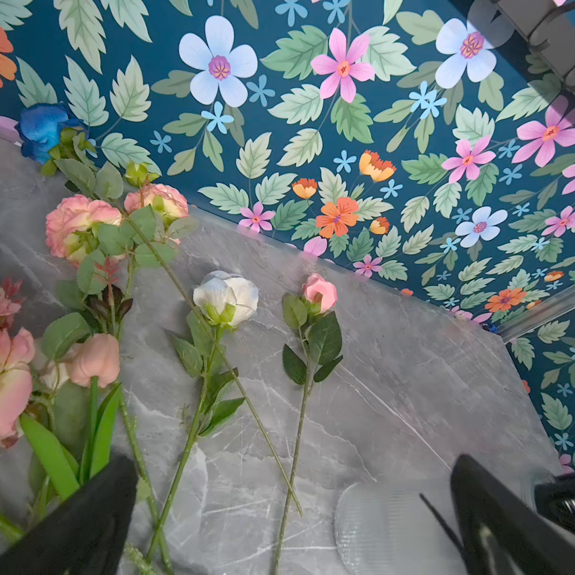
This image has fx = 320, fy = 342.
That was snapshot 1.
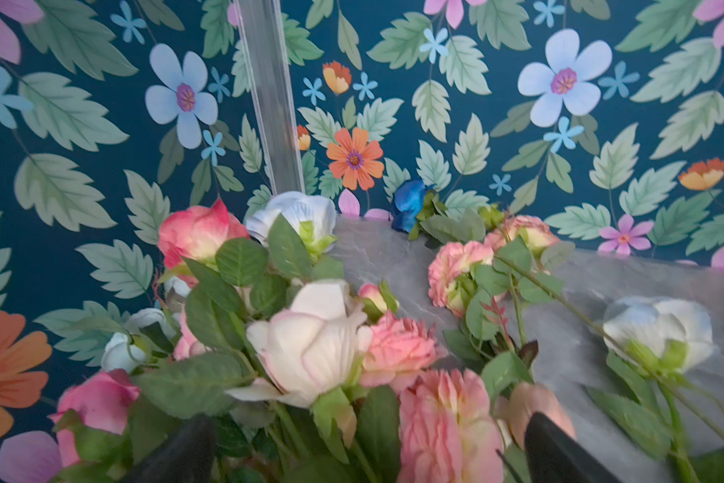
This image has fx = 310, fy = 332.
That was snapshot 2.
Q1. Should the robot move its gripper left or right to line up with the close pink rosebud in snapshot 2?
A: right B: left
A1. B: left

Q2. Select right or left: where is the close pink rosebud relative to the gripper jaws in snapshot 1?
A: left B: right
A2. A: left

